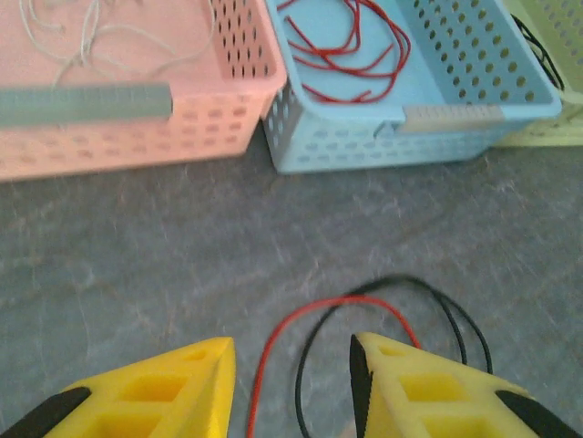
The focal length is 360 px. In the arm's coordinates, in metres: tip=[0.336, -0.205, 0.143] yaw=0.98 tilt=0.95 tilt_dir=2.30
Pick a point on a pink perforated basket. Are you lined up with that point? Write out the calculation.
Pink perforated basket: at (225, 90)
Going straight down, the gripper lands at: (221, 375)
Offset right in the image ≈ -0.019 m
Offset up in the image ≈ 0.127 m
Image right, in the arm's axes = (cos(yaw), sin(yaw)) = (cos(0.98), sin(0.98)) = (0.557, 0.830)
Image up, in the arm's axes = (-sin(yaw), cos(yaw)) = (-0.830, 0.557)
Move = offset right × image right + offset up × image up = -0.019 × (0.557, 0.830) + 0.127 × (-0.830, 0.557) = (-0.116, 0.055) m
Target = tip + move = (0.336, -0.205) + (-0.116, 0.055) = (0.220, -0.150) m
Distance to move = √((-0.116)² + 0.055²) = 0.128 m
Lined up (within 0.02 m)? 0.128 ≥ 0.02, so no
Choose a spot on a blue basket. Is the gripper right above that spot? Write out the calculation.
Blue basket: at (472, 86)
Going straight down, the gripper lands at: (221, 375)
Offset right in the image ≈ 0.200 m
Offset up in the image ≈ 0.237 m
Image right, in the arm's axes = (cos(yaw), sin(yaw)) = (cos(0.98), sin(0.98)) = (0.557, 0.830)
Image up, in the arm's axes = (-sin(yaw), cos(yaw)) = (-0.830, 0.557)
Move = offset right × image right + offset up × image up = 0.200 × (0.557, 0.830) + 0.237 × (-0.830, 0.557) = (-0.085, 0.298) m
Target = tip + move = (0.336, -0.205) + (-0.085, 0.298) = (0.251, 0.093) m
Distance to move = √((-0.085)² + 0.298²) = 0.310 m
Lined up (within 0.02 m)? 0.310 ≥ 0.02, so no
